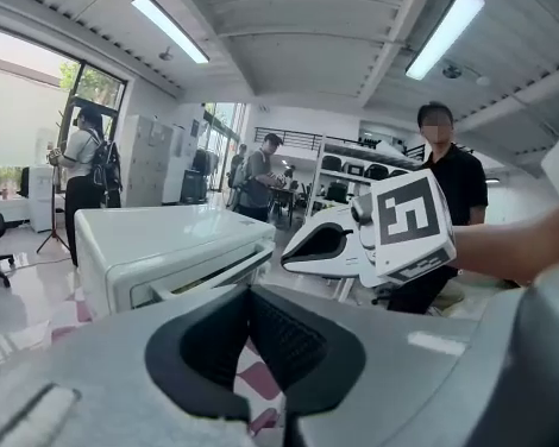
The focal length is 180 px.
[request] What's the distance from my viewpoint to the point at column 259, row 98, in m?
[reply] The point at column 259, row 98 has a depth from the camera of 2.771 m.
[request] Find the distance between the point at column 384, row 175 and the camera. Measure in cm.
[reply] From where the picture was taken, the point at column 384, row 175 is about 248.5 cm away.
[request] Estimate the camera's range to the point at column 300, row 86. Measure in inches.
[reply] The distance from the camera to the point at column 300, row 86 is 100.3 in.
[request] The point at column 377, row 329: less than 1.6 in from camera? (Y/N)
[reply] N
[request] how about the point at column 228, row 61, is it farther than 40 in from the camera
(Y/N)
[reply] Y
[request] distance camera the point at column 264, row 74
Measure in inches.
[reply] From the viewpoint of this photo, the point at column 264, row 74 is 90.1 in away.
